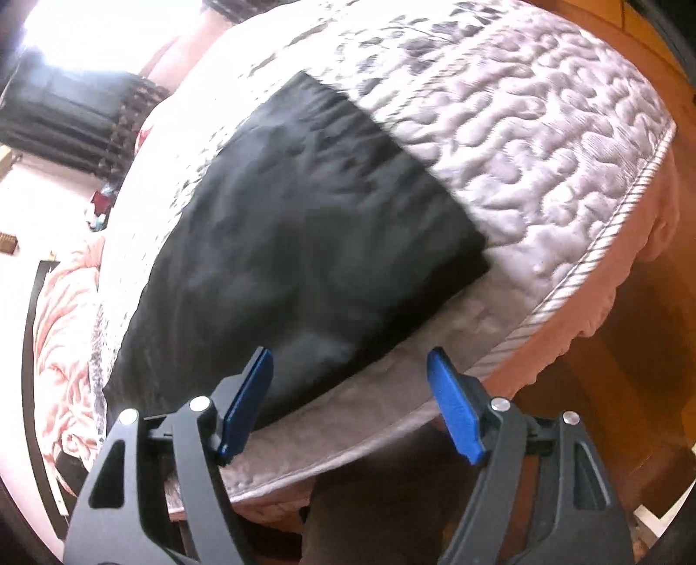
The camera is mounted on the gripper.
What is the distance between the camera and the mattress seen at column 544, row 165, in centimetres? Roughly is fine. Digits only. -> 9
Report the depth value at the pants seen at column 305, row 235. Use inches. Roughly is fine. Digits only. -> 5
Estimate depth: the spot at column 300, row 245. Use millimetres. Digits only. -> 138
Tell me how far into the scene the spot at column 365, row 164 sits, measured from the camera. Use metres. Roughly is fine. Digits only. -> 0.13
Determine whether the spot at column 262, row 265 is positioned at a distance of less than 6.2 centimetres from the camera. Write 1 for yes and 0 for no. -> 0
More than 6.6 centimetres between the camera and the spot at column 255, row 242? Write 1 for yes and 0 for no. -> 1
